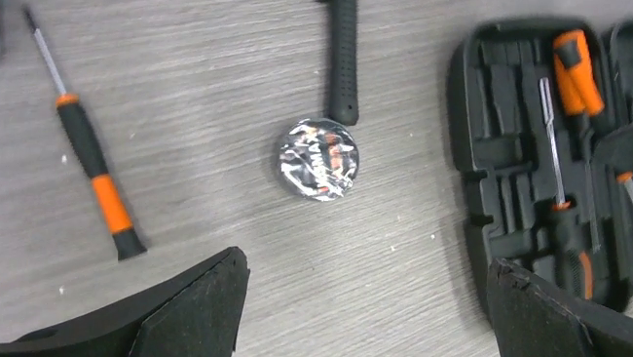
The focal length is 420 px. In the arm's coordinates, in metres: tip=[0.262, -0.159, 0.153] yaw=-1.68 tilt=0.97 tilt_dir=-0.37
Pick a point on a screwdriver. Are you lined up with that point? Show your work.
Screwdriver: at (78, 127)
Spot straight below the gripper: (292, 247)
Error right in the image ≈ -0.120 m
Error up in the image ≈ 0.067 m
Image right, in the arm's axes = (cos(yaw), sin(yaw)) = (cos(-1.68), sin(-1.68)) = (-0.109, -0.994)
Image up, in the arm's axes = (-sin(yaw), cos(yaw)) = (0.994, -0.109)
Move = error right × image right + error up × image up = -0.120 × (-0.109, -0.994) + 0.067 × (0.994, -0.109) = (0.080, 0.112) m
Target = tip + move = (0.262, -0.159) + (0.080, 0.112) = (0.342, -0.047) m
Length of the move = √(0.080² + 0.112²) = 0.138 m
Lined up (within 0.02 m)? 0.138 ≥ 0.02, so no
